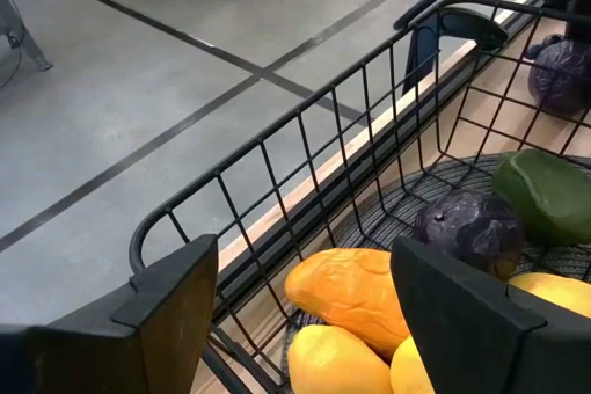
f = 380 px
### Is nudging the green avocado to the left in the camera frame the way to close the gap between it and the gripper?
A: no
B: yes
B: yes

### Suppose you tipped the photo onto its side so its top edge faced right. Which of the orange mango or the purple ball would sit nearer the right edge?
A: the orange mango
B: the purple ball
B: the purple ball

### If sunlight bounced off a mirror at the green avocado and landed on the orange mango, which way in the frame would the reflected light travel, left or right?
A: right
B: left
B: left

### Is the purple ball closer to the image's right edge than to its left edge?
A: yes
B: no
A: yes

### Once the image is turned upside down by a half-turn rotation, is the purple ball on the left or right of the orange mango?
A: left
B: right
A: left

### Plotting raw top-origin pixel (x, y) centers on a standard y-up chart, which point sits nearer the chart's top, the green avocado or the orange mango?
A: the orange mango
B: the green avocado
A: the orange mango

